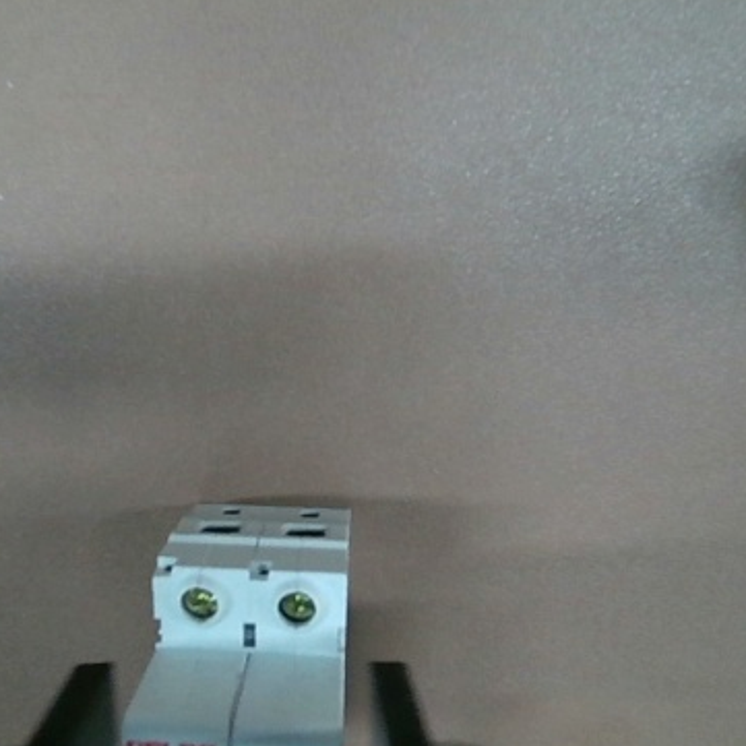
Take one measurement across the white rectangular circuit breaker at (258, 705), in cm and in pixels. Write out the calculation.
Real size ≈ 3.6 cm
Opposite edges: (132, 701), (344, 708)
Size in the image = √((344 - 132)² + (708 - 701)²) = 212 px
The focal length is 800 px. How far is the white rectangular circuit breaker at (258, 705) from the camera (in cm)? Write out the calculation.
Distance from the camera = focal length × real size / size in the image = 800 × 3.6 / 212 = 13.6 cm
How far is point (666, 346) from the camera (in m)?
0.17
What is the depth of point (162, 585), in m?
0.15
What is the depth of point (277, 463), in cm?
18.2
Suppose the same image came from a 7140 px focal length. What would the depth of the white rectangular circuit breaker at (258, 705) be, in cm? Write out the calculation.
Distance from the camera = focal length × real size / size in the image = 7140 × 3.6 / 212 = 121.2 cm
